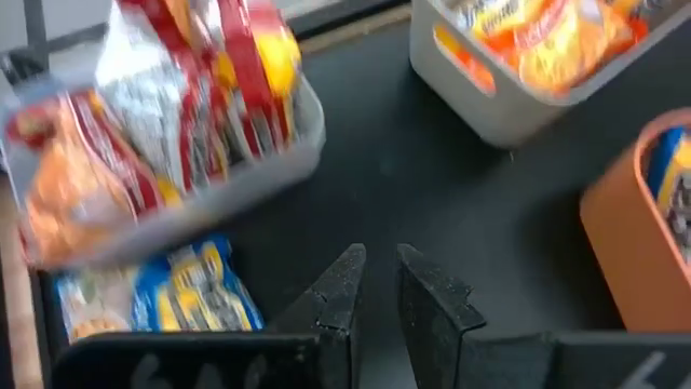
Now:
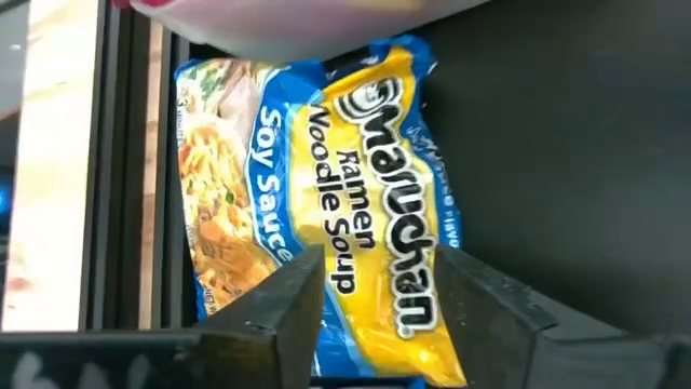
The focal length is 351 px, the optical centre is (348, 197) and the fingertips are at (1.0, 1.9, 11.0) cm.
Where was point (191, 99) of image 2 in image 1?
[76, 302]
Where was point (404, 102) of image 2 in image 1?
[219, 272]
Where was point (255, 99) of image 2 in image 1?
[129, 290]
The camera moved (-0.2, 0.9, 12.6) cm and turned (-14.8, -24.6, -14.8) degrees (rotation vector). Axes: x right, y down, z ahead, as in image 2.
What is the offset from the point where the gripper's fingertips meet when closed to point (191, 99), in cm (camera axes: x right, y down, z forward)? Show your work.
Same point in image 1: (76, 302)
Lens distortion: small
Without the rotation = (76, 302) rotated by (14.8, 24.6, 14.8) degrees = (265, 157)
Shift in x = 265 - 191 = 74 px
Pixels from centre = 265 - 348 = -83 px
Depth = (focal length * move right - pixels from centre * move ahead) / shift = (351 * (-0.2) - (-83) * 12.6) / 74 = (-70.2 - (-1045.8)) / 74 = 975.6 / 74 = 13.2 cm
Right of the camera = (x - centre x) * depth / focal length = (191 - 348) * 13.2 / 351 = -5.9 cm
Down from the camera = (y - centre y) * depth / focal length = (99 - 197) * 13.2 / 351 = -3.7 cm
Offset = (right, down, depth) - fingertips = (-5.9, -3.7, 13.2) - (1.0, 1.9, 11.0) = (-6.9, -5.6, 2.2) cm
Would closing now pinch that exact spot? no
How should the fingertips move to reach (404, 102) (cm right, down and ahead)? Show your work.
Same point in image 1: (219, 272)
Lens distortion: small
Without the rotation = (219, 272) rotated by (14.8, 24.6, 14.8) degrees = (373, 164)
Shift in y = 164 - 102 = 62 px
Pixels from centre = 164 - 197 = -33 px
Depth = (focal length * move down - pixels from centre * move ahead) / shift = (351 * 0.9 - (-33) * 12.6) / 62 = (315.9 - (-415.8)) / 62 = 731.7 / 62 = 11.8 cm
Right of the camera = (x - centre x) * depth / focal length = (404 - 348) * 11.8 / 351 = 1.9 cm
Down from the camera = (y - centre y) * depth / focal length = (102 - 197) * 11.8 / 351 = -3.2 cm
Offset = (right, down, depth) - fingertips = (1.9, -3.2, 11.8) - (1.0, 1.9, 11.0) = (0.9, -5.1, 0.8) cm
Would closing now pinch that exact spot? no
